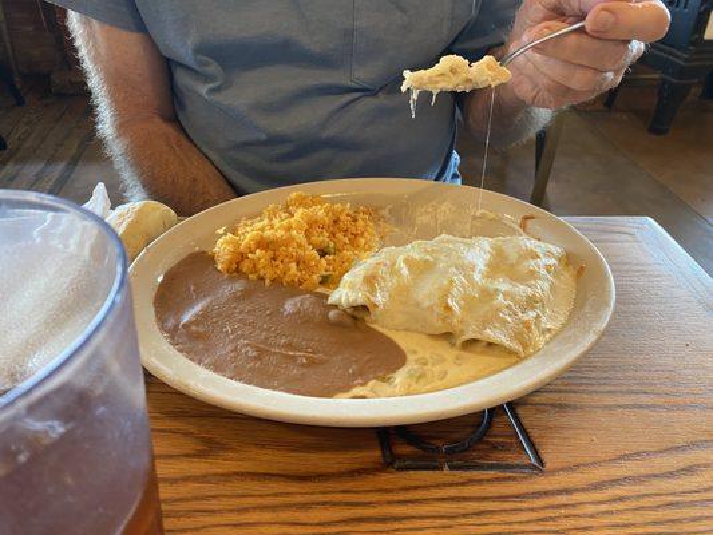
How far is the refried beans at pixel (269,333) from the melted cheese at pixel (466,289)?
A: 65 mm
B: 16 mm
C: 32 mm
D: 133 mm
D
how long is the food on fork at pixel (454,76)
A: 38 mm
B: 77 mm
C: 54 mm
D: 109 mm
B
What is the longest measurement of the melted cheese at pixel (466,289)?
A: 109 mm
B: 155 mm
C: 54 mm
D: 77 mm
B
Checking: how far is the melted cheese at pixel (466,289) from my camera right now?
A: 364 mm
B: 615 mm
B
